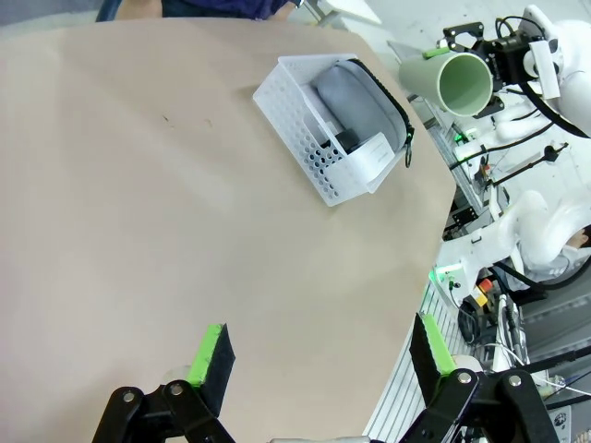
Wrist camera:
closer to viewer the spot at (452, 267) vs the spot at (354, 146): the spot at (354, 146)
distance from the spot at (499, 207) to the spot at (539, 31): 206 centimeters
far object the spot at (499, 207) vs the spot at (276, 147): the spot at (499, 207)
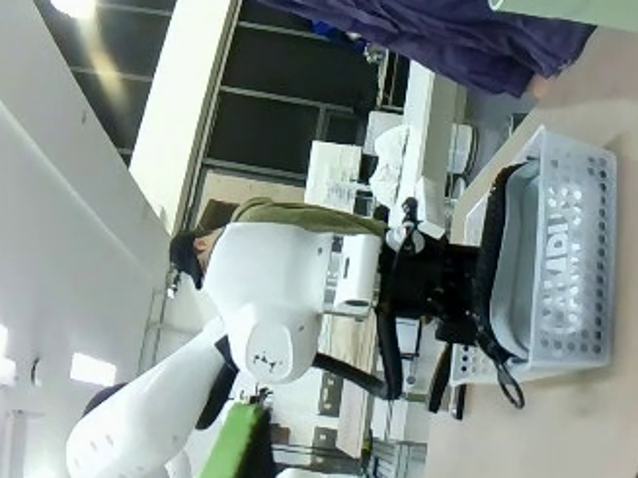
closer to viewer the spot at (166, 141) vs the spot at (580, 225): the spot at (580, 225)
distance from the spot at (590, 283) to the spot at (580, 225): 5 centimeters
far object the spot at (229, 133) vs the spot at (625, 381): the spot at (229, 133)
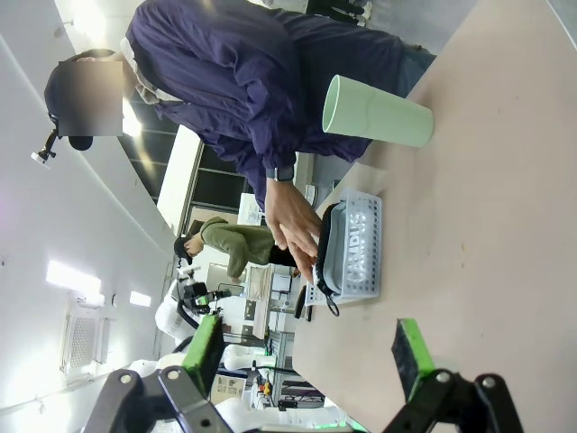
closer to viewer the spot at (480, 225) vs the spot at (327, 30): the spot at (480, 225)
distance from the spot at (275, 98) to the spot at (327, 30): 22 centimeters
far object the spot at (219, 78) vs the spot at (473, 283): the spot at (219, 78)
